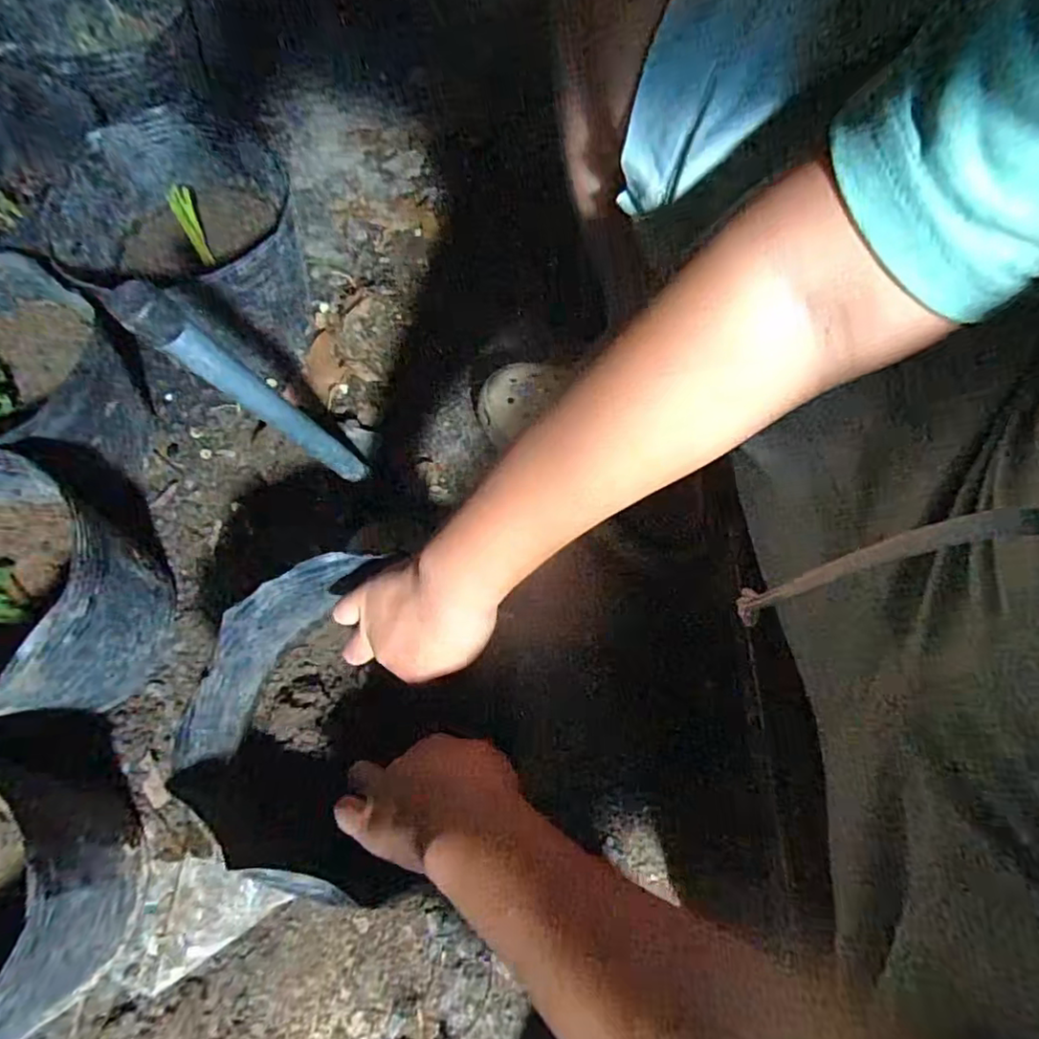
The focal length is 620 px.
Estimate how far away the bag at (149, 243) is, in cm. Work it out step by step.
Edges: (46, 199), (307, 339)
Actual size ≈ 27.6 cm
Size in pixels = √((307 - 46)² + (339 - 199)²) = 296 px
Distance = focal length · actual size / size in pixels = 620 · 27.6 / 296 = 57.8 cm
